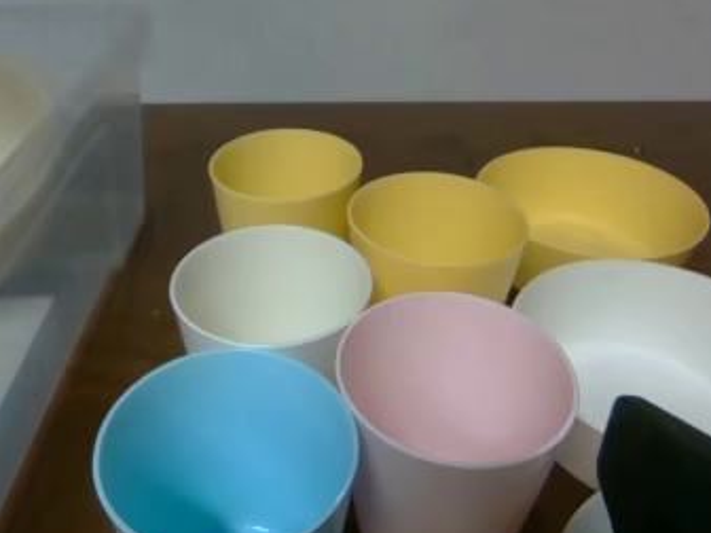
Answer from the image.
If you compare the pink cup located at (460,390) and the light blue cup located at (229,432), the one nearest the gripper jaws is the light blue cup.
